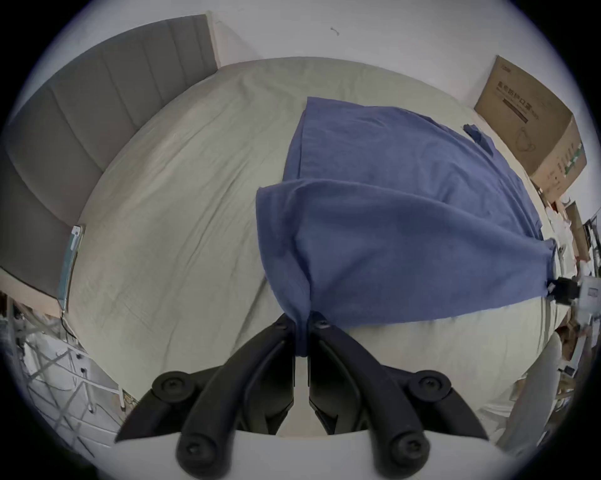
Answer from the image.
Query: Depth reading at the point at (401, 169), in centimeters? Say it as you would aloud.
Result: Eighteen centimetres
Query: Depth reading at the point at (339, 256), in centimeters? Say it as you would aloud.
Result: Thirteen centimetres
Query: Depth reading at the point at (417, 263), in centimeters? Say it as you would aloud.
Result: Thirteen centimetres
